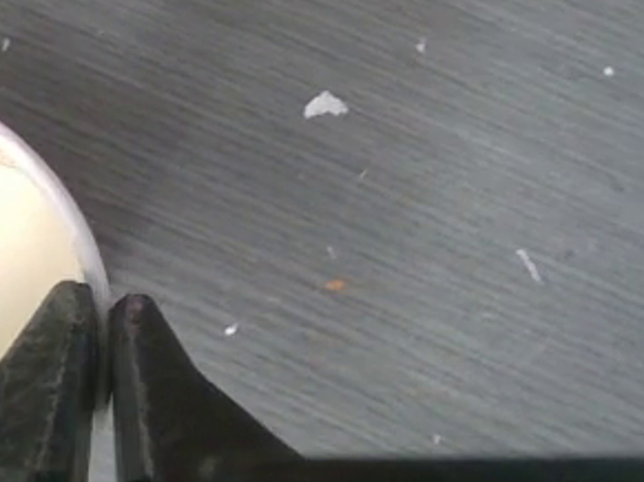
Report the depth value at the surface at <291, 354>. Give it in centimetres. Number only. 25.8
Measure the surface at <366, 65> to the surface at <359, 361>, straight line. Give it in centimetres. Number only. 7.7
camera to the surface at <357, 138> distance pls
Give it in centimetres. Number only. 24.8
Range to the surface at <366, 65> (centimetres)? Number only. 24.4
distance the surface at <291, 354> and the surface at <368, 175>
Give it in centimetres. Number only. 5.1
